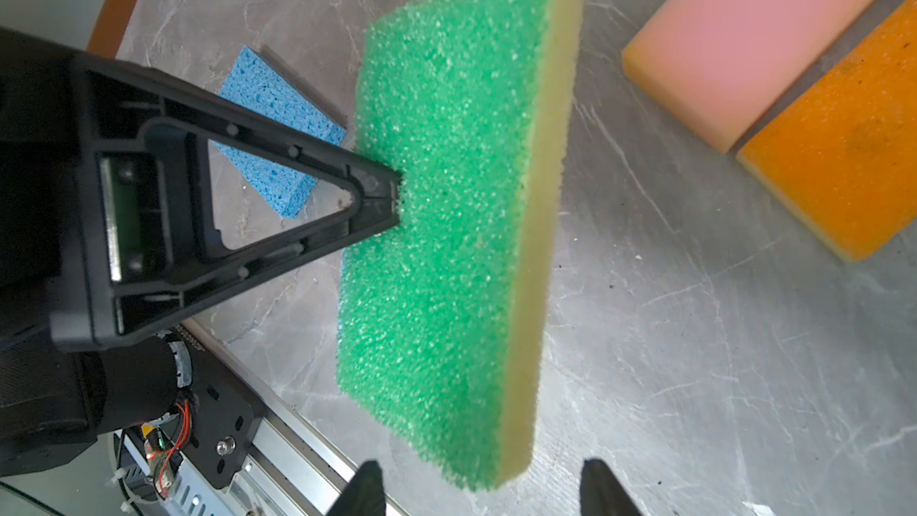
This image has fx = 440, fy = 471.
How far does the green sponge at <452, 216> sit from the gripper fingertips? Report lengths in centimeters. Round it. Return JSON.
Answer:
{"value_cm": 6}
